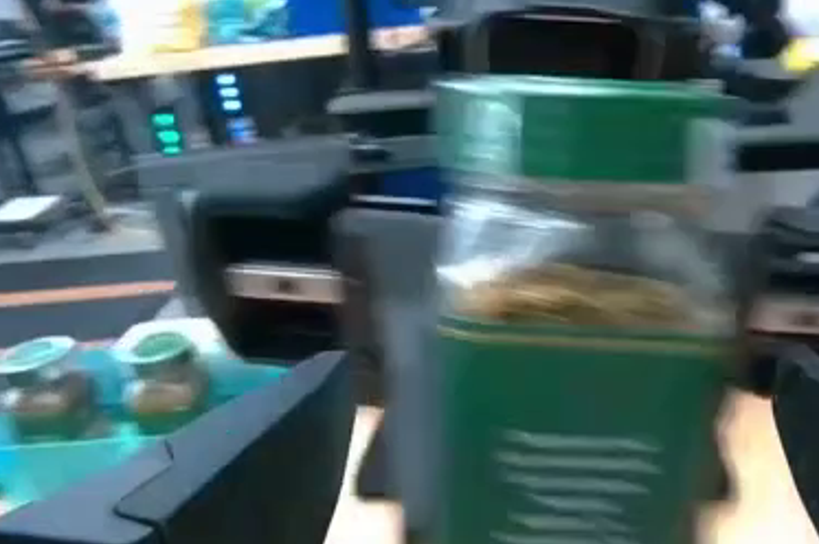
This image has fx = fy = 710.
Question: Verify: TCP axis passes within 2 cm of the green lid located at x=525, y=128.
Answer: no

